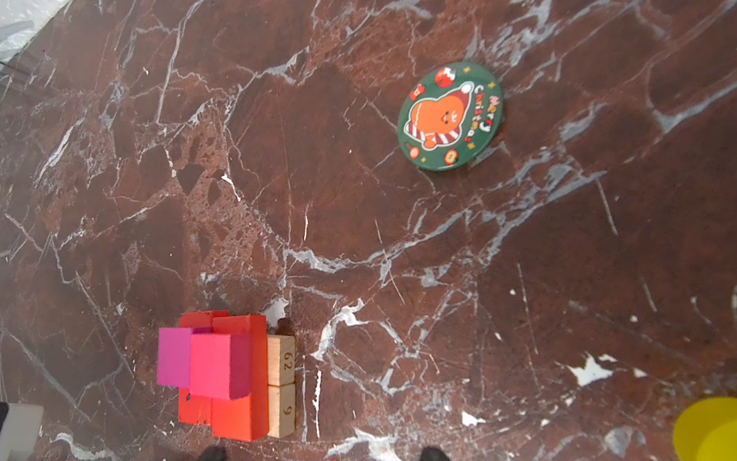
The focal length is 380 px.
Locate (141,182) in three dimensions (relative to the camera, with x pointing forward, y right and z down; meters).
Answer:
(0.310, -0.200, -0.039)

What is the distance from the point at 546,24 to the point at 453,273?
110 mm

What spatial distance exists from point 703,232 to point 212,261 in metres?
0.250

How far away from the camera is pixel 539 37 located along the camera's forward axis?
184 mm

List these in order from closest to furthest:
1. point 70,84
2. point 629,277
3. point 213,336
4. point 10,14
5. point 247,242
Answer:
point 629,277
point 213,336
point 247,242
point 70,84
point 10,14

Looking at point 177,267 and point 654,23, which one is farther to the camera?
point 177,267

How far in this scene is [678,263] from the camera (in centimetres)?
15.1

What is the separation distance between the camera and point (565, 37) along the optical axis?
17.9 centimetres

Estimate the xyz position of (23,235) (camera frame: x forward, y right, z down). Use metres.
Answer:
(0.411, -0.424, 0.005)

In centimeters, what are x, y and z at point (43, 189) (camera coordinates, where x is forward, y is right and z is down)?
(40.2, -38.5, -4.6)

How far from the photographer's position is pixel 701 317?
0.479 feet

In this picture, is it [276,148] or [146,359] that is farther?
[146,359]

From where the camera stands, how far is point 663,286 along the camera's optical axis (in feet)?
0.496

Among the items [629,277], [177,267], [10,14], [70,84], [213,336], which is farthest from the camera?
[10,14]

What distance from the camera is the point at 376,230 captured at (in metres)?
0.204

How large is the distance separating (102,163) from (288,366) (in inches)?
11.41

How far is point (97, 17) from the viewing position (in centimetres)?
39.1

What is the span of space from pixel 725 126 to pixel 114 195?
1.314ft

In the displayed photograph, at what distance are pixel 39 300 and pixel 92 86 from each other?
22.7cm

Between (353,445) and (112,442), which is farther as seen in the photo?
(112,442)

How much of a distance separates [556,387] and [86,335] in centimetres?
37.3

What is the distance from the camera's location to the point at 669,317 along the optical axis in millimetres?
149

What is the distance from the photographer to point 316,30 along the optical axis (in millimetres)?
243
